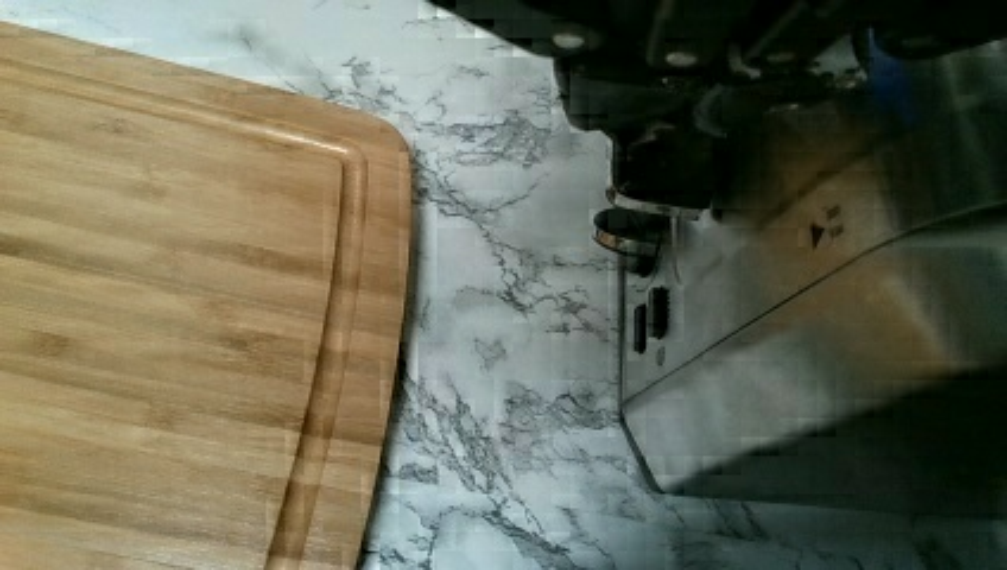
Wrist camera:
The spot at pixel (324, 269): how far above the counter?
Its height is 1.8 centimeters.

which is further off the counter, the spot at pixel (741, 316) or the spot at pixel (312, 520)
It's the spot at pixel (741, 316).

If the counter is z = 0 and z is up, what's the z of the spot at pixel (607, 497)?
It's 0.0 centimeters up.

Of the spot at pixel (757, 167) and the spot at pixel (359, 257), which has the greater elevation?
The spot at pixel (757, 167) is higher.

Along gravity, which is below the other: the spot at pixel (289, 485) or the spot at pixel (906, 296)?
The spot at pixel (289, 485) is lower.

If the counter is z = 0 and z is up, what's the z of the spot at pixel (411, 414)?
It's 0.0 centimeters up.

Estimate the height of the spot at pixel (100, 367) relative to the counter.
Its height is 1.9 centimeters.

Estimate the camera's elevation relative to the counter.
The camera is at 26.2 centimeters.

